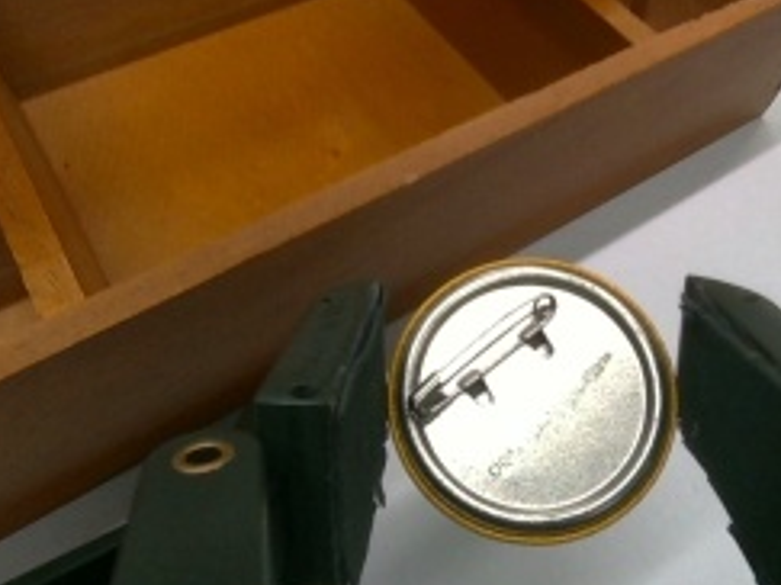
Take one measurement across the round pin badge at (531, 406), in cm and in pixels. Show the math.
Real size ≈ 3.7 cm
Edges: (531, 261), (531, 541)
Size in pixels = 541 - 261 = 280 px
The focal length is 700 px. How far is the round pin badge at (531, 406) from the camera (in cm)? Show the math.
Depth = focal length * real size / size in pixels = 700 * 3.7 / 280 = 9.2 cm
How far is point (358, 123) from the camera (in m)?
0.202
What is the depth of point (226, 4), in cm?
21.7
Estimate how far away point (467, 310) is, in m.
0.097
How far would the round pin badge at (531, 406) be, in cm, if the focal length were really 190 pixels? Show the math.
Depth = focal length * real size / size in pixels = 190 * 3.7 / 280 = 2.5 cm
